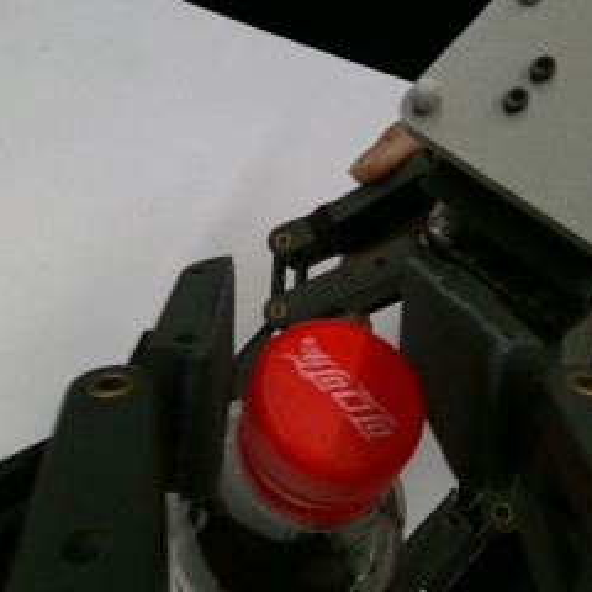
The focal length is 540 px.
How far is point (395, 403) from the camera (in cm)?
8.5
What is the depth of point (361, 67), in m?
0.49
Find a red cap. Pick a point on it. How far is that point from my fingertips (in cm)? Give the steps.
Where the fingertips would meet: at (330, 326), depth ≈ 11.2 cm
Red cap: at (326, 413), depth ≈ 8.2 cm
Ahead = object depth − fingertip depth = 8.2 − 11.2 = -3.0 cm
Right of the fingertips ≈ -0.3 cm
Down from the fingertips ≈ 1.2 cm
Straight-line distance = √(ahead² + right² + down²) = √((-3.0)² + (-0.3)² + 1.2²) = 3.2 cm
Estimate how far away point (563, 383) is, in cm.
7.1
